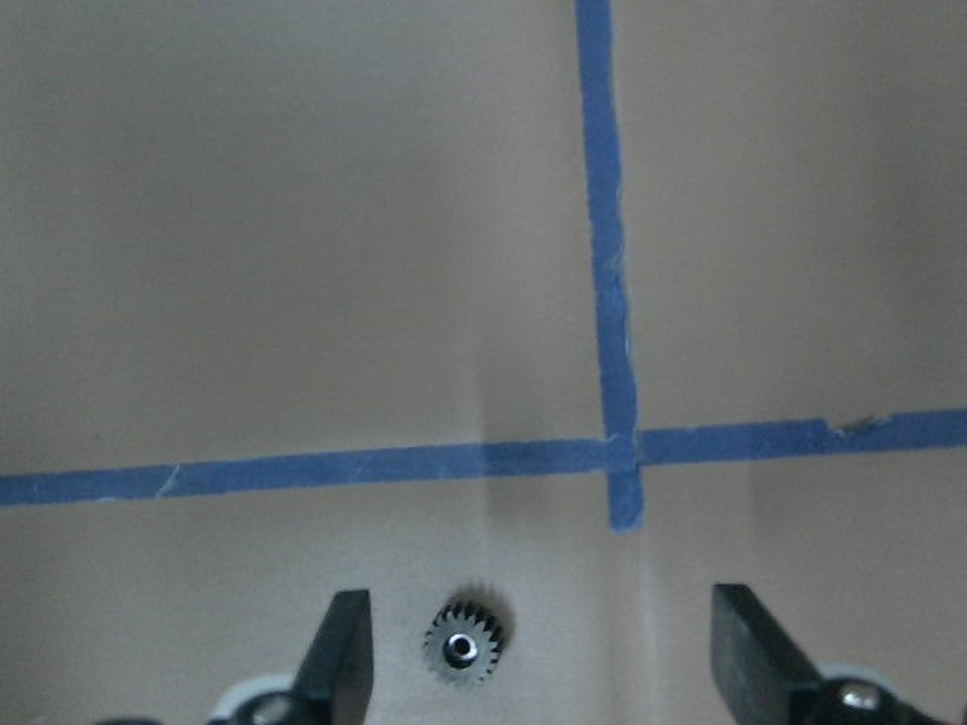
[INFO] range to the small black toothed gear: 207 millimetres.
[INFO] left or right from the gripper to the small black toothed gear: Left.
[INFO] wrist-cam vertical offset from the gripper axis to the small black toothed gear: Down: 27 millimetres.
